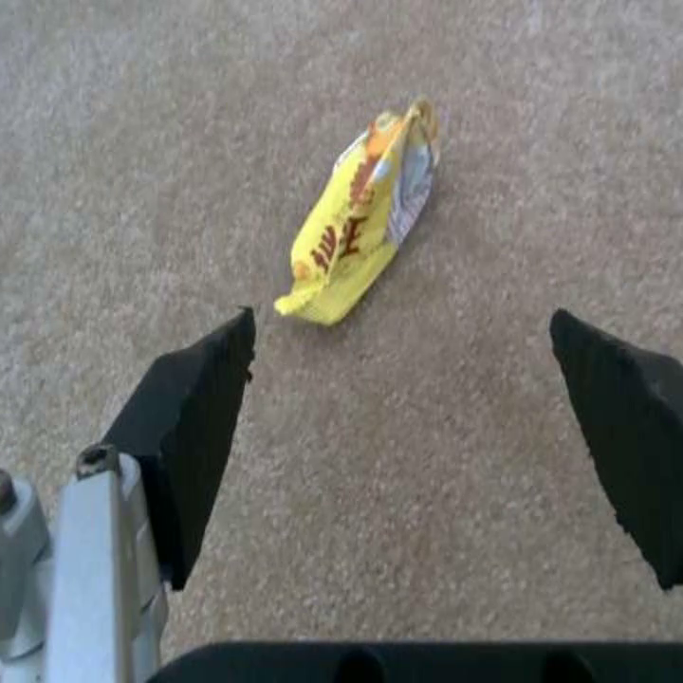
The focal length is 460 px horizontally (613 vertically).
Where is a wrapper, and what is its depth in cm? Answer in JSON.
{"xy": [361, 218], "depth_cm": 22.0}
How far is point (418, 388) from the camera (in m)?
0.217
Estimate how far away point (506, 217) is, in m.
0.237
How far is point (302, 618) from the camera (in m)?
0.194
